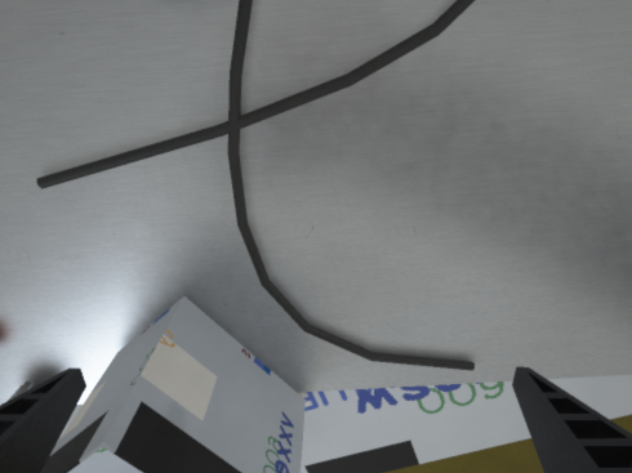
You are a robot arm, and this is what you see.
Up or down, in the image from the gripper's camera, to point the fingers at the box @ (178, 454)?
down
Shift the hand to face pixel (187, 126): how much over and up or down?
2.1 inches left, 1.4 inches up
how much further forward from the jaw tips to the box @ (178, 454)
approx. 1.3 inches
